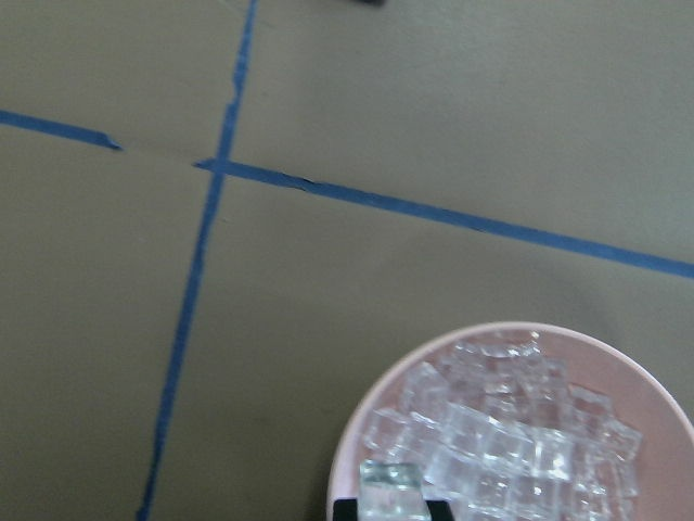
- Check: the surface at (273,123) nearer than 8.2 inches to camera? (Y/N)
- N.
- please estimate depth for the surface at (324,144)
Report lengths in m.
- 0.364 metres.
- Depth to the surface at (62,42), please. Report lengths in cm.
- 37.1 centimetres.
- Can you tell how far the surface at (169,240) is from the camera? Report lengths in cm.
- 36.7 centimetres.
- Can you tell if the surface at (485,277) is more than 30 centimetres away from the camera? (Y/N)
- Y.
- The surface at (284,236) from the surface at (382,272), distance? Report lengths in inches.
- 3.0 inches.
